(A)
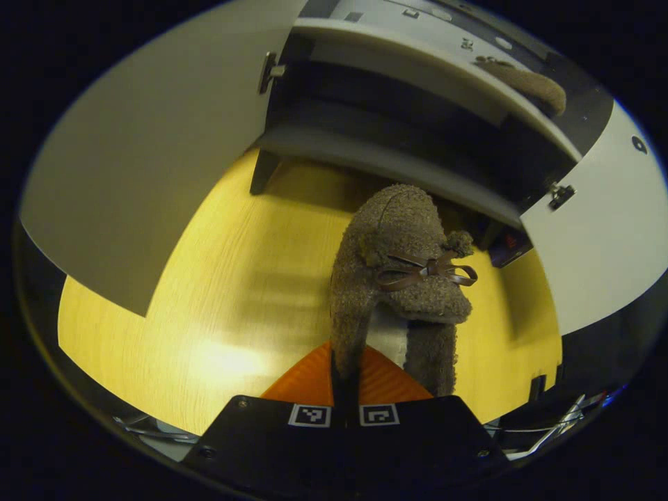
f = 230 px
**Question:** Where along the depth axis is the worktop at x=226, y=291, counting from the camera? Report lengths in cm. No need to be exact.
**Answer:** 22

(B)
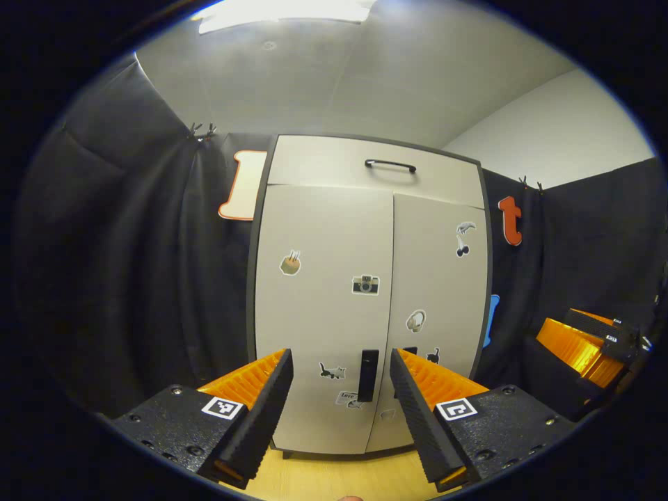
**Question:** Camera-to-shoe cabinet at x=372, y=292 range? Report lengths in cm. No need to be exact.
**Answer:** 42

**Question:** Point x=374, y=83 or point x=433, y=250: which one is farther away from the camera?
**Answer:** point x=374, y=83

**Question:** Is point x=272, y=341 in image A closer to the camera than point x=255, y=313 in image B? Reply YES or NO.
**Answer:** YES

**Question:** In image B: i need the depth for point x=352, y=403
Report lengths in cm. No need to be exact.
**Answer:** 39

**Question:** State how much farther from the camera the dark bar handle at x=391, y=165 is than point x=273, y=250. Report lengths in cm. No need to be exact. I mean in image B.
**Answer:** 7

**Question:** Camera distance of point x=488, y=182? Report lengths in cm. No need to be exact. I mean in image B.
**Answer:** 81

